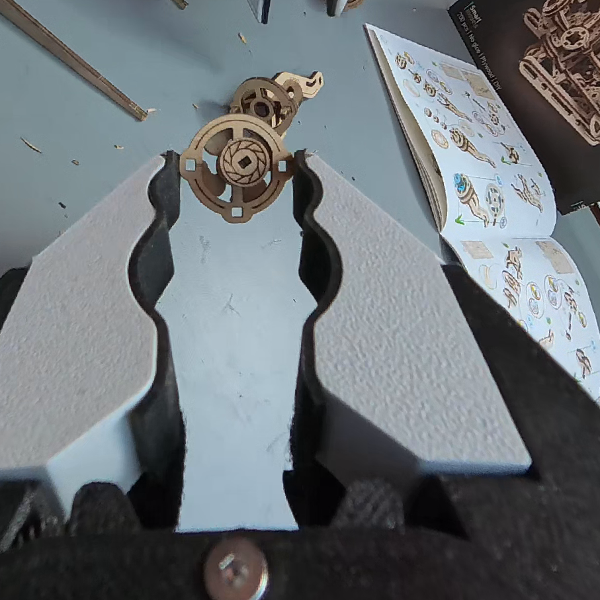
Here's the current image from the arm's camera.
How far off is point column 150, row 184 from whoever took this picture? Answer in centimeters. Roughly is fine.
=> about 11 centimeters
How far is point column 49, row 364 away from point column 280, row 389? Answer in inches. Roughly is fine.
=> about 6 inches
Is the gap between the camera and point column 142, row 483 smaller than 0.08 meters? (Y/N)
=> N
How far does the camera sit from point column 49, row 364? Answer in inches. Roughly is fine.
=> about 3 inches
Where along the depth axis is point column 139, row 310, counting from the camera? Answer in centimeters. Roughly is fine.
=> about 8 centimeters
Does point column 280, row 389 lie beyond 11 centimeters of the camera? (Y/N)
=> Y
